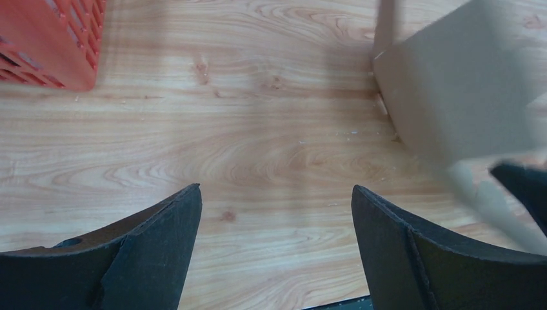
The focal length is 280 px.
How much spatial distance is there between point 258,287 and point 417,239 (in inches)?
10.62

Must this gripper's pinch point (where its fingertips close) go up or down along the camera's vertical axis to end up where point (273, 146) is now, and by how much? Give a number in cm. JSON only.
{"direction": "up", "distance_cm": 3.1}

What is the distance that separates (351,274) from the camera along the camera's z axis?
0.350 m

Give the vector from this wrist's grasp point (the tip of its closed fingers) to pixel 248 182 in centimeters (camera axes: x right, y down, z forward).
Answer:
(-3.3, 1.1, 17.6)

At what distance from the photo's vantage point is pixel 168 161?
30.1cm

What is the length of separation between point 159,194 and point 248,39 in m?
0.214

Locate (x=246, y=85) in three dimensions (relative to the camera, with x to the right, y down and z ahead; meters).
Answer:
(-0.039, -0.088, 0.339)

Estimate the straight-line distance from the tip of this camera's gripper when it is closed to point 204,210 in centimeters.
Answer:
18.0

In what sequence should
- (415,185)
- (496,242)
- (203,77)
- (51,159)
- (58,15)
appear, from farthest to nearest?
(496,242) > (415,185) > (203,77) > (51,159) > (58,15)

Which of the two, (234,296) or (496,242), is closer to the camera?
(234,296)

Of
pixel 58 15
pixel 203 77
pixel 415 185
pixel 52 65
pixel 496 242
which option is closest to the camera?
pixel 58 15

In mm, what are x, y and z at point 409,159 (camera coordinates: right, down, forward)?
(188, 3, 400)

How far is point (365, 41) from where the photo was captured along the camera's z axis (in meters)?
0.402

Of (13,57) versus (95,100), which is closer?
(13,57)

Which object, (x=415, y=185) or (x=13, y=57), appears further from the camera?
(x=415, y=185)

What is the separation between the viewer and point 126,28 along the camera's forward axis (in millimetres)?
305

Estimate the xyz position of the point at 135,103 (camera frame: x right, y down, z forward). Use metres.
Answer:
(-0.154, -0.059, 0.298)

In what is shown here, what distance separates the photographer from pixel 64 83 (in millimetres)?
251

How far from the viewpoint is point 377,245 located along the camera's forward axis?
110mm

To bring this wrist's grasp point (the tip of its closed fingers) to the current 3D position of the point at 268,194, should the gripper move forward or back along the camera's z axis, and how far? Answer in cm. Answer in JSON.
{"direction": "forward", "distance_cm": 18.1}

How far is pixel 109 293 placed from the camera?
6.8cm

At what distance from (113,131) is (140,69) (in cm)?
7.4

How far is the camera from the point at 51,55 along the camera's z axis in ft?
0.623

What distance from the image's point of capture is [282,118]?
34.8cm

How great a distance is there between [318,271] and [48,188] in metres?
0.300

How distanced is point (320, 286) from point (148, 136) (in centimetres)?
26.3

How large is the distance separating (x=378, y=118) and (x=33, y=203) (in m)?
0.408
